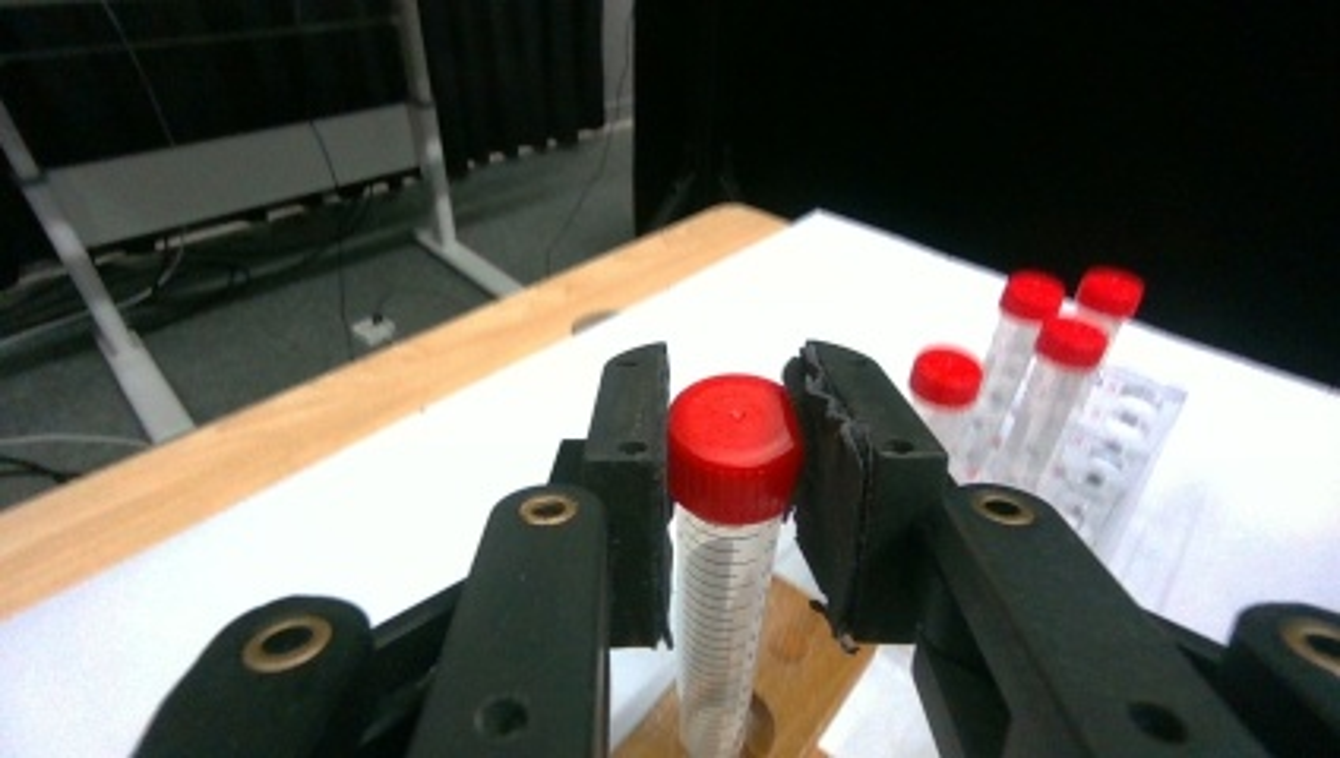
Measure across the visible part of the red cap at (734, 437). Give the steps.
True size ≈ 2.0 cm
Opposite edges: (734, 377), (734, 522)
Apparent size = 522 − 377 = 145 px
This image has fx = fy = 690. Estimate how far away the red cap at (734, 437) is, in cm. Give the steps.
Depth = focal length × true size ÷ apparent size = 690 × 2.0 ÷ 145 = 9.5 cm
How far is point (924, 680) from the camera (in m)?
0.07
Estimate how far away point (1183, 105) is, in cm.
78.7
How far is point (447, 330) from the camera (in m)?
0.48
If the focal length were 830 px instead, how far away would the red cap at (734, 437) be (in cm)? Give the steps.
Depth = focal length × true size ÷ apparent size = 830 × 2.0 ÷ 145 = 11.4 cm
